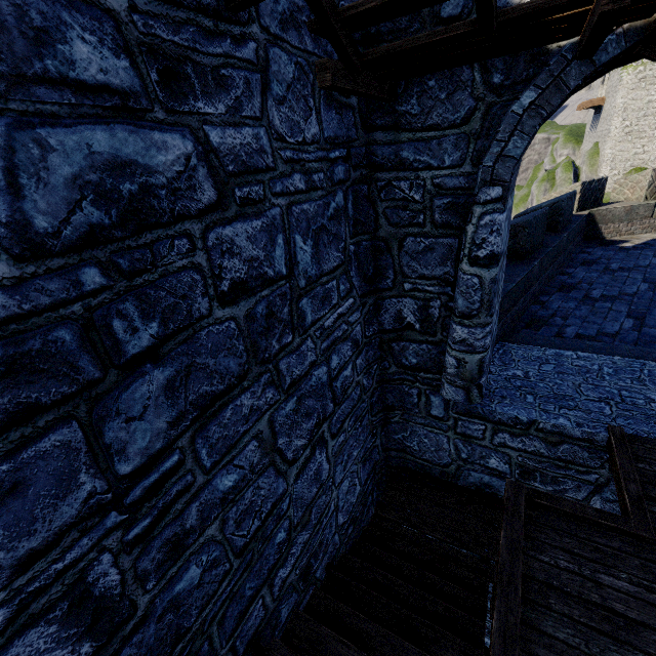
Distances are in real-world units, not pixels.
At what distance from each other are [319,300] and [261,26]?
7.40 ft

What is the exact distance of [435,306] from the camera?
14.7ft

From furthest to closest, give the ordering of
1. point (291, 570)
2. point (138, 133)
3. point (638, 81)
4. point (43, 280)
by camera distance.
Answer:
point (638, 81), point (291, 570), point (138, 133), point (43, 280)

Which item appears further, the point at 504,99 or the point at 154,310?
the point at 504,99

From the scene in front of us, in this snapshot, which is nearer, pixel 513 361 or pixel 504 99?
pixel 504 99

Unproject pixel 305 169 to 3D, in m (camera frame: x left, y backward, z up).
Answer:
(0.20, -3.04, 1.47)

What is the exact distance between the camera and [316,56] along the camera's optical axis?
2.97 metres

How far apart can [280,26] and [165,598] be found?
14.0ft

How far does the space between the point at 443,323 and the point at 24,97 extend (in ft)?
14.3

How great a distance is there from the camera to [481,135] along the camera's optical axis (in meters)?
3.40

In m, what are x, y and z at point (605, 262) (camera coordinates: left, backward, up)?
(-7.97, -9.43, 1.87)

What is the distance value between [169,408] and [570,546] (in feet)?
12.2

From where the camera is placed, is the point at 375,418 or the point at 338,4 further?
the point at 375,418

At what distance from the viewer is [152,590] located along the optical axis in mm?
2158

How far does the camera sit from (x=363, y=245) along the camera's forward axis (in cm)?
425

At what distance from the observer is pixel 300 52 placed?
2.78m

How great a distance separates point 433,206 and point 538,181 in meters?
37.4

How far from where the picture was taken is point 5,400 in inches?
55.1

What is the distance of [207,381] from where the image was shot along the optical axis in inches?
92.3

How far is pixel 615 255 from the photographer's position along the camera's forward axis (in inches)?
388

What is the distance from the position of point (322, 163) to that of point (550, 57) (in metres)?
2.20

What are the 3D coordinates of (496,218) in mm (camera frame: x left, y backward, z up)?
(-1807, -3516, 1170)

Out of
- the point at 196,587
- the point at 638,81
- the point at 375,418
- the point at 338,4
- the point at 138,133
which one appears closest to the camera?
the point at 138,133
